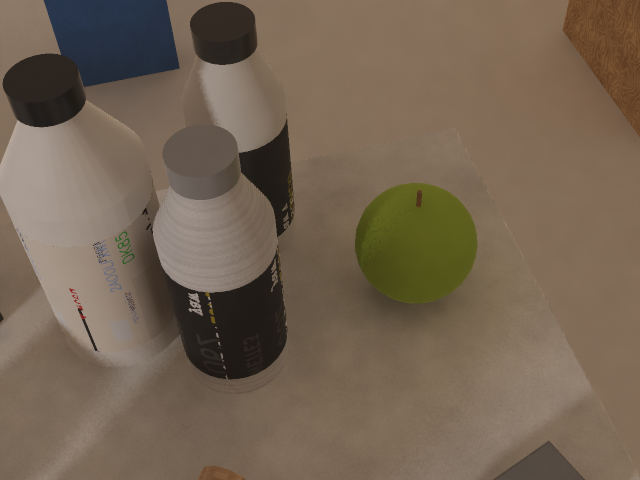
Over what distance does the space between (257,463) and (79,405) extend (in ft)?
0.318

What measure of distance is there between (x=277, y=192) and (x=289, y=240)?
0.046 m

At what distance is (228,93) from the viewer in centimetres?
41.7

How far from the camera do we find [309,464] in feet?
1.390

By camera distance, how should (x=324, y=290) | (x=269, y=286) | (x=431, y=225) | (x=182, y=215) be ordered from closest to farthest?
(x=182, y=215), (x=269, y=286), (x=431, y=225), (x=324, y=290)

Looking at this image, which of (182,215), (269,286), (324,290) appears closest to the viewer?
(182,215)

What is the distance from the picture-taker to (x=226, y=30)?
1.321ft

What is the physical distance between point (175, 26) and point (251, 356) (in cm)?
163.5

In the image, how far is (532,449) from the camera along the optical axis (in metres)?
0.425

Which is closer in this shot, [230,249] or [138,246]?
[230,249]

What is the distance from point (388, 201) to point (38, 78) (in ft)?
0.601

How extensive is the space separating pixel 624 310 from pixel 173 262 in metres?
1.197

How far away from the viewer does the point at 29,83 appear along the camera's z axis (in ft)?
1.157

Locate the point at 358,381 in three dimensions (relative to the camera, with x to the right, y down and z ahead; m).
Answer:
(0.020, 0.072, 0.452)

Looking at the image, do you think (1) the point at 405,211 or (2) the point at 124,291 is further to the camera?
(1) the point at 405,211

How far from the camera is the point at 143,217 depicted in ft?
1.311

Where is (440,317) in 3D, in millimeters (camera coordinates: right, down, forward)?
(64, 41, 475)

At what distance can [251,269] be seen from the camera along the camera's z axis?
1.246ft

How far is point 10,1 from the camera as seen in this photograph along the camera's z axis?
2.028 m

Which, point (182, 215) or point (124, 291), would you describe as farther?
point (124, 291)

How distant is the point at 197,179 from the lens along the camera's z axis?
0.345 m

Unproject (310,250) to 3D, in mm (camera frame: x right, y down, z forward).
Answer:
(-5, 6, 507)

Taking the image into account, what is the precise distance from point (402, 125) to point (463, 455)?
134.3 centimetres
